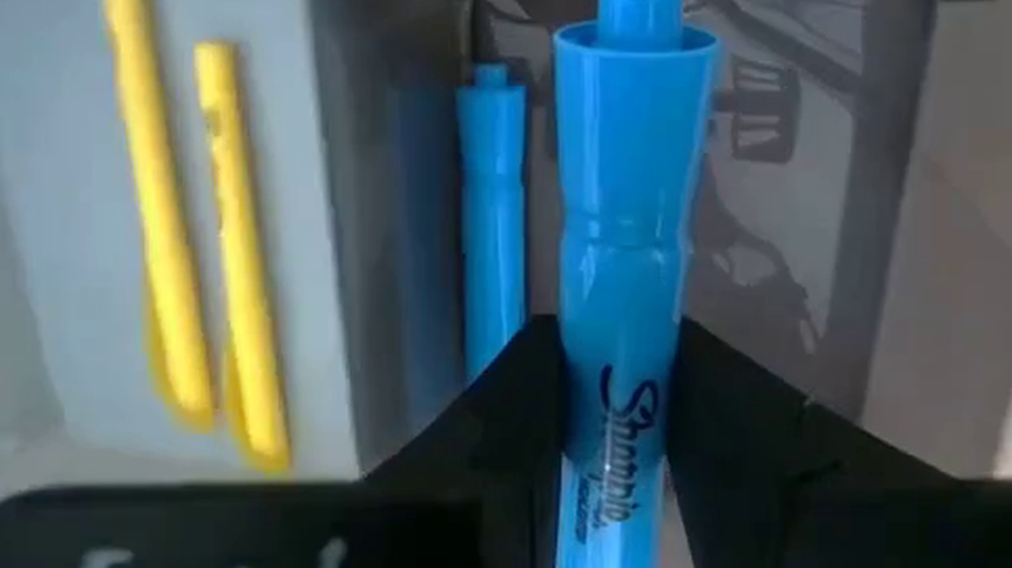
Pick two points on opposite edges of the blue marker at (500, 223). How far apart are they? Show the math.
True span: about 1.6 cm
Edges: (464, 223), (522, 223)
Span in pixels = 522 - 464 = 58 px
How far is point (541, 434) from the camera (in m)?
0.068
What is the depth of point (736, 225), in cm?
19.3
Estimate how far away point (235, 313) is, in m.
0.204
